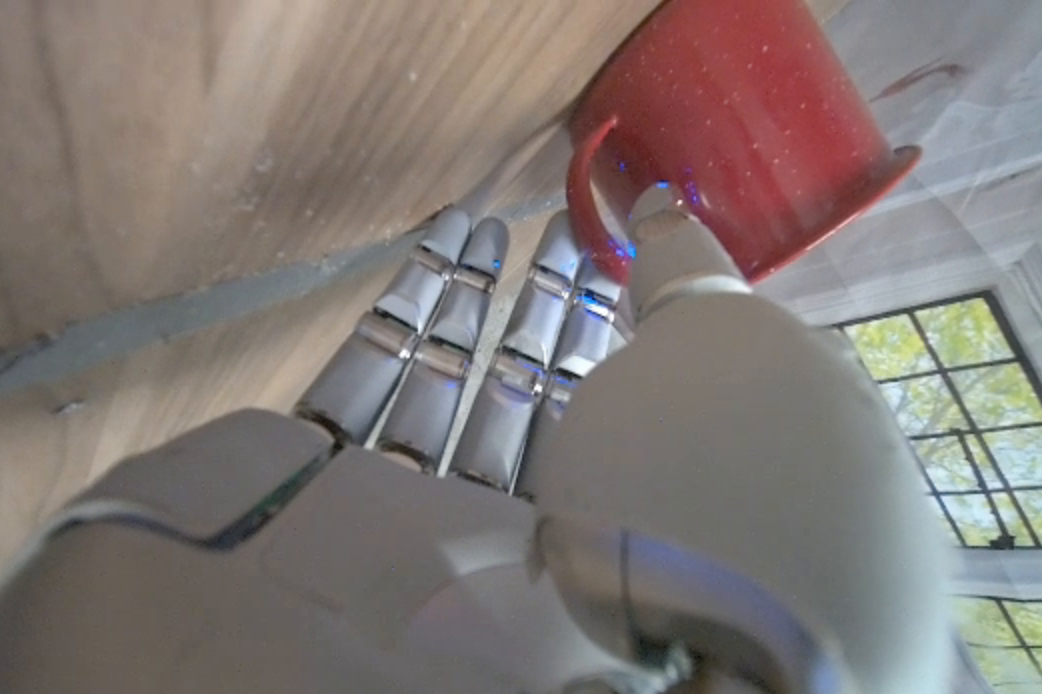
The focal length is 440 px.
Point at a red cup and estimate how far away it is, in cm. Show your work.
Position in the image: (745, 127)
Edges: (630, 37), (792, 260)
Size in pixels = sqrt((792 - 630)^2 + (260 - 37)^2) = 276 px
True size ≈ 7.3 cm
Distance from the camera = focal length * true size / size in pixels = 440 * 7.3 / 276 = 11.6 cm
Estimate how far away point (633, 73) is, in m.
0.126
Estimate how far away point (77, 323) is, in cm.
8.0
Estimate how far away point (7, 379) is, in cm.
8.0
